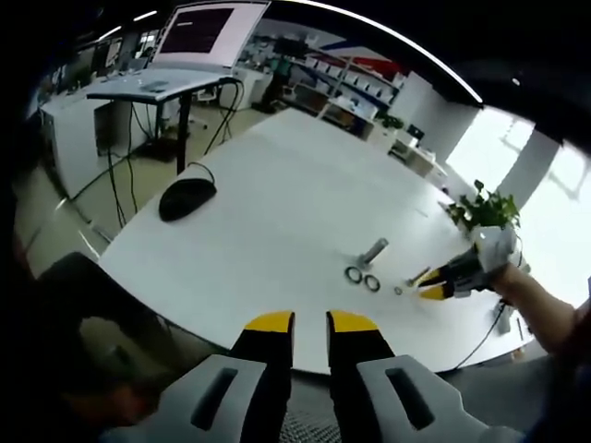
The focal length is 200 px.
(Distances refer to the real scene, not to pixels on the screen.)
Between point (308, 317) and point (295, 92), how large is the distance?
533.4cm

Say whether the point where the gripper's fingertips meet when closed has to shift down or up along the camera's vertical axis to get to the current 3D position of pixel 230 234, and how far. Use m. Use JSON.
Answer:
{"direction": "up", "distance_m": 0.034}

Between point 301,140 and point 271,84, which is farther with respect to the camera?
point 271,84

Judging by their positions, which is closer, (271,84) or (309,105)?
(271,84)

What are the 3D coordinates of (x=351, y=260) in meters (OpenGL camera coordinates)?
(0.081, -0.066, -0.344)

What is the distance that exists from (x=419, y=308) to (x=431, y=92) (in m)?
5.850

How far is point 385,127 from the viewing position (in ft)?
9.650

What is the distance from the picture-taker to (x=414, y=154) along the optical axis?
3.450 metres

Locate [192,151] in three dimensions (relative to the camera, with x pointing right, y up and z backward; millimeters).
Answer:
(-1203, 765, -1699)

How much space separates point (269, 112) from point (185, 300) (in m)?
4.257

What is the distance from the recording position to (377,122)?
2940 millimetres

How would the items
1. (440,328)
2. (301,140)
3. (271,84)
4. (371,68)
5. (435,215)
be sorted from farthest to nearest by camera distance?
(371,68) > (271,84) > (435,215) > (301,140) > (440,328)

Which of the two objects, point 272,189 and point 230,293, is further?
point 272,189

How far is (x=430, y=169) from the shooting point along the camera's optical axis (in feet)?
9.524

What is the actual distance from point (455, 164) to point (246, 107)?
4.667 meters

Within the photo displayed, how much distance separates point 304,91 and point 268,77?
135.9 cm

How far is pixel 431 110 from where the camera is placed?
380.8cm

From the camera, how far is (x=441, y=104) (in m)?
3.615

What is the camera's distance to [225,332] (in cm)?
18.5

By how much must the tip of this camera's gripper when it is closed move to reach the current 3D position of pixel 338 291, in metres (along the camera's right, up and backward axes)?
(0.052, -0.053, -0.163)

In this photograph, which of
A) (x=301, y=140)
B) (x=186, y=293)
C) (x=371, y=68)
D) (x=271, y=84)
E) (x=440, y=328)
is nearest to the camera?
(x=186, y=293)

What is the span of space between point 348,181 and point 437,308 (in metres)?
0.434

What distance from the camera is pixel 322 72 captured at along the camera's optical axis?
3979 mm

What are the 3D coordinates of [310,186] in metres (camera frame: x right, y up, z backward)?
(0.010, 0.090, -0.464)

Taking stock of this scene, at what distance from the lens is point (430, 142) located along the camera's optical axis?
4097 mm

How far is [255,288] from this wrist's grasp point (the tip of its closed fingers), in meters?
0.137

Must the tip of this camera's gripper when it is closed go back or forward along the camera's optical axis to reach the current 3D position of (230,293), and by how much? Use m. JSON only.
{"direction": "forward", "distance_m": 0.097}
